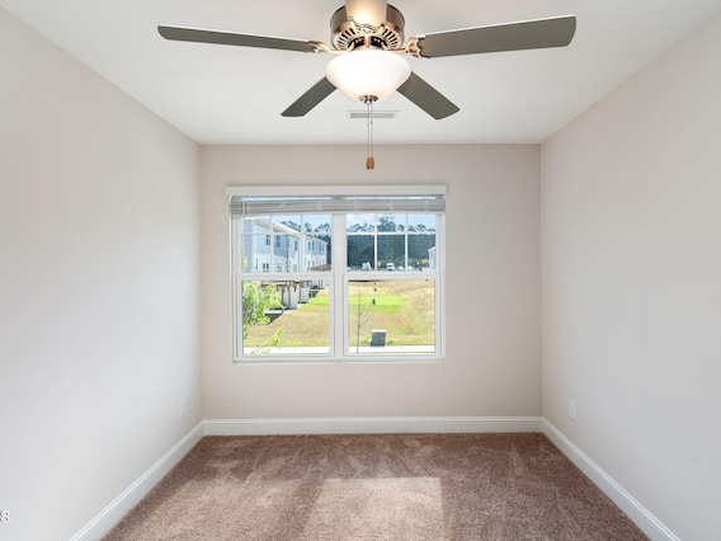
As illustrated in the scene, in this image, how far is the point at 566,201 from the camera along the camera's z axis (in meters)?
2.87

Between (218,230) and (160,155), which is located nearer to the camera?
(160,155)

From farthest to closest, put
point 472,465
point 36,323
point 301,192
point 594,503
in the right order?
1. point 301,192
2. point 472,465
3. point 594,503
4. point 36,323

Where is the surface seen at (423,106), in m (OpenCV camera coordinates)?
(0.29, -0.74, 1.77)

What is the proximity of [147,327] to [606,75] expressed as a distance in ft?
10.2

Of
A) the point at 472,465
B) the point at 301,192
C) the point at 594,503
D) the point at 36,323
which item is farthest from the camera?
the point at 301,192

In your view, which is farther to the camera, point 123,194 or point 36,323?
point 123,194

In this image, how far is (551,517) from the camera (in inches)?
86.1

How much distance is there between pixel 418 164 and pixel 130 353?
2.51 m

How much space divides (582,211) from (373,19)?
6.68 ft

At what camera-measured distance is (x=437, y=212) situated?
11.0 ft

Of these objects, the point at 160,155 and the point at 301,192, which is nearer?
the point at 160,155

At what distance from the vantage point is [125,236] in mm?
2386

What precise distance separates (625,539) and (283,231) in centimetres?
307

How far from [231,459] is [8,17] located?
110 inches

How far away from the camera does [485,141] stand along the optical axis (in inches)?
127

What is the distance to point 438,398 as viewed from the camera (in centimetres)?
335

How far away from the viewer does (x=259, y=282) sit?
3.53 meters

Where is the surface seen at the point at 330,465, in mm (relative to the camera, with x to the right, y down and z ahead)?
(-209, 1393, 2838)

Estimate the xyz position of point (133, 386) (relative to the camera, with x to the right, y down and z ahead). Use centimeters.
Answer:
(-137, 70, 245)

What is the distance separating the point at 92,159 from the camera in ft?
6.97

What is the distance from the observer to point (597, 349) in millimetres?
2502

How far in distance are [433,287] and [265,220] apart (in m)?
1.58
